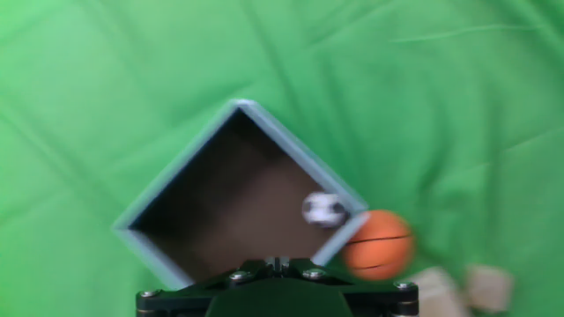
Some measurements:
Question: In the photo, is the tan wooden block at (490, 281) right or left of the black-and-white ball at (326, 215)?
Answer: Right.

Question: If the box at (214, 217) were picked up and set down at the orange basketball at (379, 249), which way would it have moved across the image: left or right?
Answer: Right.

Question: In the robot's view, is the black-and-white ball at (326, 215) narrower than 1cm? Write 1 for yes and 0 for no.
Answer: 0

